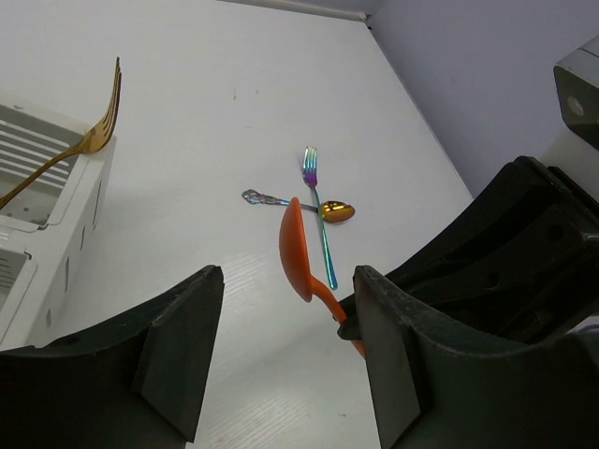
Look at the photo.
Input: Relative to the gold fork at (96, 137), is steering to the right a move toward or away from it?
A) toward
B) away from
Output: B)
Input: Approaching the orange spoon at (292, 236) to sweep it apart from the gold fork at (96, 137): come at it from the right or left, in camera terms?
A) left
B) right
Output: A)
Input: Cutting a taut straight cable from the camera to each object, which object, the gold fork at (96, 137) or the orange spoon at (292, 236), gets the longer cable?
A) the gold fork
B) the orange spoon
Output: A)
